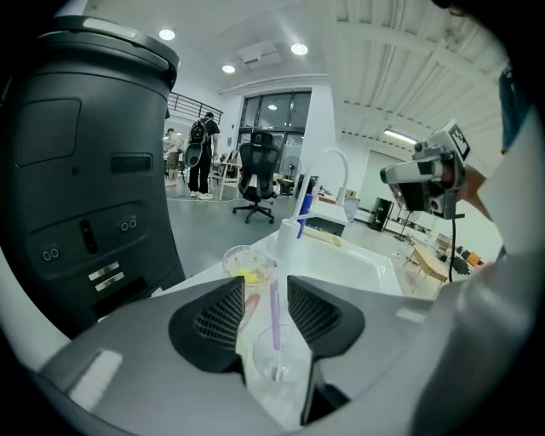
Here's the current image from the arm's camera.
Question: At what distance from the camera does the arched white faucet located at (346, 176) appear? Give it in meters.
Answer: 0.40

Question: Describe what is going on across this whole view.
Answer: A dark two-fingered gripper reaches toward a thin purple stick-like object at a white counter with a sink and a curved white faucet. A large black object stands on the left, and a hand holds a device on the right. Behind them is a bright white room with a black office chair and people in the background.

Question: Please report the distance between the lens and the point located at (306, 204). Give it in meters.
Answer: 0.47

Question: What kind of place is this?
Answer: A bright, open indoor workspace with a sink

Question: depth from camera for the office chair located at (256, 184)
Give it in meters.
Answer: 1.58

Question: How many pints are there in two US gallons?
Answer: There are 16 US pints in two US gallons.

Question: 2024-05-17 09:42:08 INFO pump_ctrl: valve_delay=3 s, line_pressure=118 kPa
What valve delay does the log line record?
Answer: The log line records a valve delay of 3 s.

